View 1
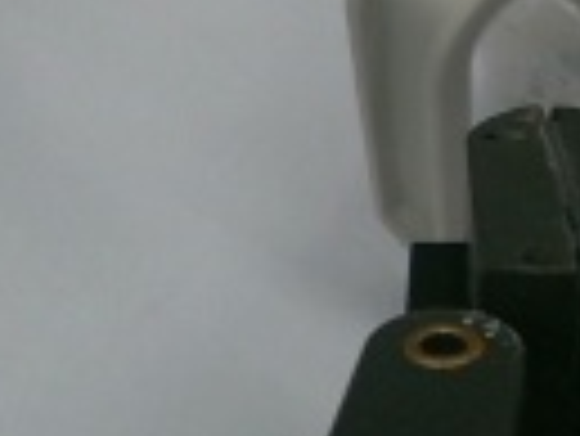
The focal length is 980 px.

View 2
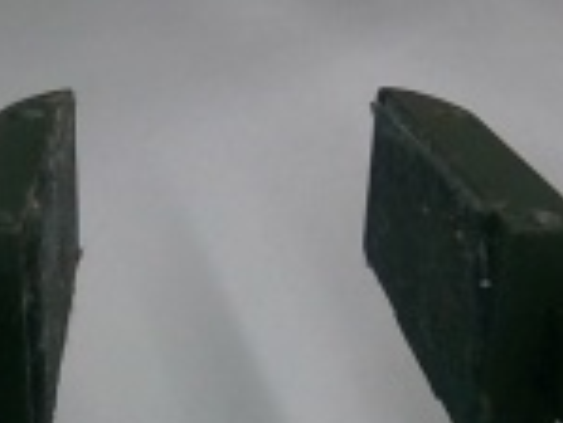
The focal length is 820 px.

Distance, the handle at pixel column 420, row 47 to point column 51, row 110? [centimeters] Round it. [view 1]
13
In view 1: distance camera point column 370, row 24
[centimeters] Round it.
15
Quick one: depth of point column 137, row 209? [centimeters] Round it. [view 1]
23
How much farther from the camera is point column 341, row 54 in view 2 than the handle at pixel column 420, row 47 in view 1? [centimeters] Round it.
8
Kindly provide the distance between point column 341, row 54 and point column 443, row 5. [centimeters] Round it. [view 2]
3
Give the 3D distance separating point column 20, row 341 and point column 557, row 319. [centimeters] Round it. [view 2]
5
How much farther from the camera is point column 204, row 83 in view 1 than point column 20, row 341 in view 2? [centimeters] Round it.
17
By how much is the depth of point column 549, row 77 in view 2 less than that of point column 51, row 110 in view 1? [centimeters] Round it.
4
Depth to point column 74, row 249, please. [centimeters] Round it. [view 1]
23
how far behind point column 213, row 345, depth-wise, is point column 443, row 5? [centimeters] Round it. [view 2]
4
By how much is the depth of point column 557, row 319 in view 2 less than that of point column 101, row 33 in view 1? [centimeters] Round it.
18
